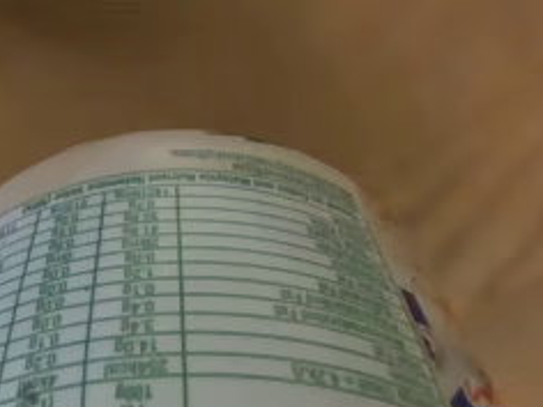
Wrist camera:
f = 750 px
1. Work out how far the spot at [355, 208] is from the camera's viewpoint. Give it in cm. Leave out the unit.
9.2
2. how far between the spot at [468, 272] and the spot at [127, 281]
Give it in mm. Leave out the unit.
251
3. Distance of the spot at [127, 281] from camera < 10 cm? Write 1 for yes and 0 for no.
1
